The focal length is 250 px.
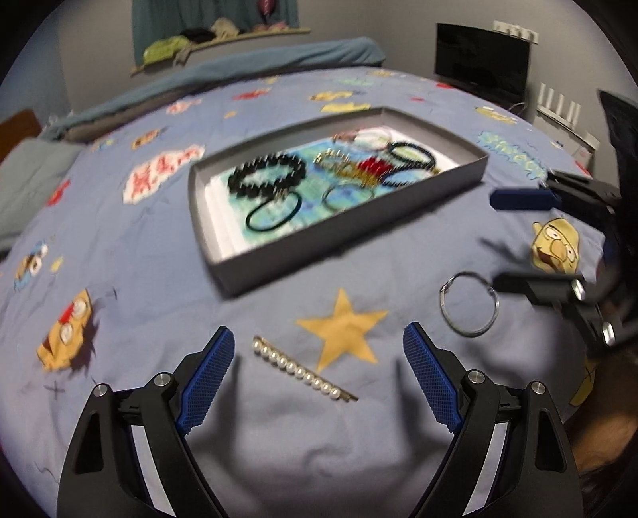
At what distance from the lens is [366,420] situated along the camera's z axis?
112 millimetres

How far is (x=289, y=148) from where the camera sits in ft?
0.966

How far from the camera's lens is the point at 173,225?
0.725 ft

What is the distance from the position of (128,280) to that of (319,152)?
0.260 meters

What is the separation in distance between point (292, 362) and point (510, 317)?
15.9cm

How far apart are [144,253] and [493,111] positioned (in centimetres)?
86.9

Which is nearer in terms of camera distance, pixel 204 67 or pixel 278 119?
pixel 278 119

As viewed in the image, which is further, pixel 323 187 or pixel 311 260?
pixel 323 187

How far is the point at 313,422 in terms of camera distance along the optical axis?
4.39 inches

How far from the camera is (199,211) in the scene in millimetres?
203

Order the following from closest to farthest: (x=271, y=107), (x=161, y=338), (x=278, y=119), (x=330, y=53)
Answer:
(x=161, y=338) < (x=278, y=119) < (x=271, y=107) < (x=330, y=53)

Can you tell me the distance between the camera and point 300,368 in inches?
5.05

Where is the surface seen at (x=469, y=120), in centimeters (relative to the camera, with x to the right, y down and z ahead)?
(32.7, -31.0, 39.2)

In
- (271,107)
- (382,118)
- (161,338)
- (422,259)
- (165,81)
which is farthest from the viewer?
(165,81)

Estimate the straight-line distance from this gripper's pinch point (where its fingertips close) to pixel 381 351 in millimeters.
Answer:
41

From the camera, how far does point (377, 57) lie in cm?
93.0

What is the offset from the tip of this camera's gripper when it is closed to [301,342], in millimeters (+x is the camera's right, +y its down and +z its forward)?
(-10, 11, 8)

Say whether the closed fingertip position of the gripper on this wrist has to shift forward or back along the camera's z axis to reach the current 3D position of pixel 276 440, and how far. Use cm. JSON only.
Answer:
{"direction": "back", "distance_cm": 2.6}

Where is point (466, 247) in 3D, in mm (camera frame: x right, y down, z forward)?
(119, -13, 172)

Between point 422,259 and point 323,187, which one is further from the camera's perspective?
point 323,187

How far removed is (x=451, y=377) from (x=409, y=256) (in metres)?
0.112

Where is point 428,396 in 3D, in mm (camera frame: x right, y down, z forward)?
(43, 53, 80)

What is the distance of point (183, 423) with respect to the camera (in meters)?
0.056

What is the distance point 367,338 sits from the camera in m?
0.140

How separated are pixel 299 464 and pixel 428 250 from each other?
16.7 cm

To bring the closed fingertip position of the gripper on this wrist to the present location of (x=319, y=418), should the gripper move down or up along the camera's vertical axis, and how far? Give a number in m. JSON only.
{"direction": "down", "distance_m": 0.048}

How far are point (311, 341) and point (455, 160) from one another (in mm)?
272
